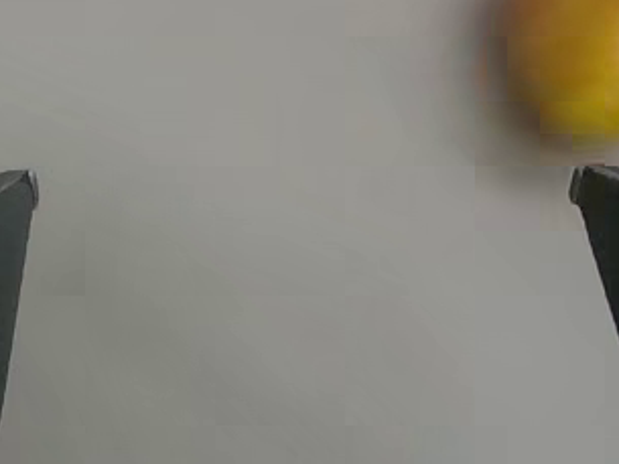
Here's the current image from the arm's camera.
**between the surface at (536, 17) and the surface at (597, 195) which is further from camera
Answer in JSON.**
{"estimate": "surface at (536, 17)"}

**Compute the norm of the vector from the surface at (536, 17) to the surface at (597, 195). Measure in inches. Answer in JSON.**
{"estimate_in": 6.3}

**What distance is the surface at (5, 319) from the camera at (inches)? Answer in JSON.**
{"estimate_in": 3.4}

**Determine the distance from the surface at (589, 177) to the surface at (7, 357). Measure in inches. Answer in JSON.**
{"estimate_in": 2.9}

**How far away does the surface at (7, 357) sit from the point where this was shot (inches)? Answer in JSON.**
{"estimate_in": 3.5}

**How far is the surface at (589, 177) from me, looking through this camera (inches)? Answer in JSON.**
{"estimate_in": 4.1}

